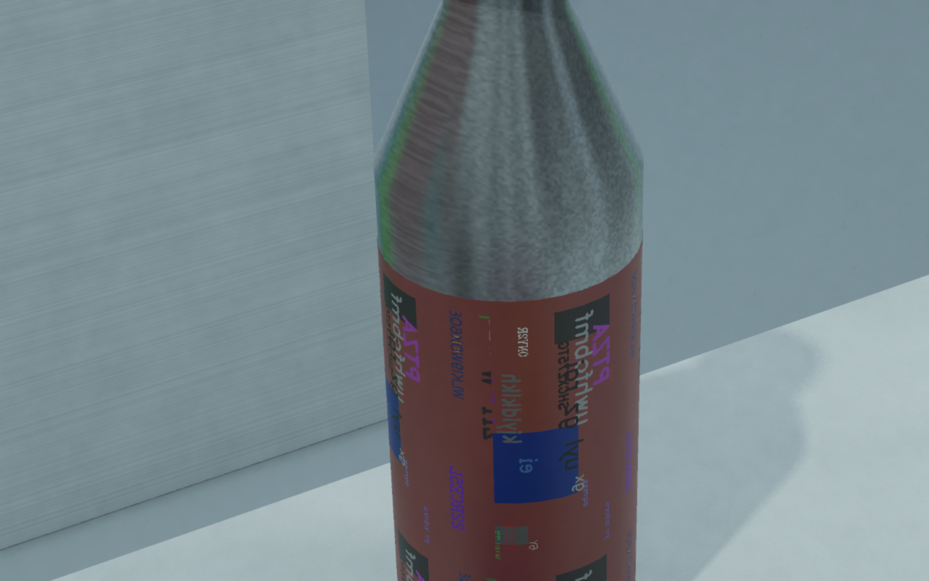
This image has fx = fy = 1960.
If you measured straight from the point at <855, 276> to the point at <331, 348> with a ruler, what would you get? 0.59 metres
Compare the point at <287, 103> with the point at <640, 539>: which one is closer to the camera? the point at <640, 539>
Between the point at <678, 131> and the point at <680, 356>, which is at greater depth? the point at <678, 131>
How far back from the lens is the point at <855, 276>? 2.02 metres
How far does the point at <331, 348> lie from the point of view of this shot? 1.75 metres
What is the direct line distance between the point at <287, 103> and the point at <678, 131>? 0.81 metres
